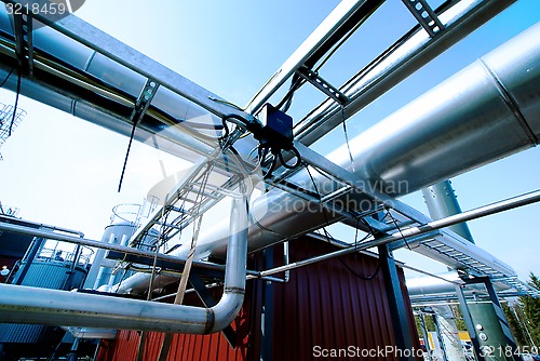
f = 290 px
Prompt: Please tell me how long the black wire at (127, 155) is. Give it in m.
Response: 0.463

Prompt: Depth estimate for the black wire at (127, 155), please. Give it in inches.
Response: 73.5

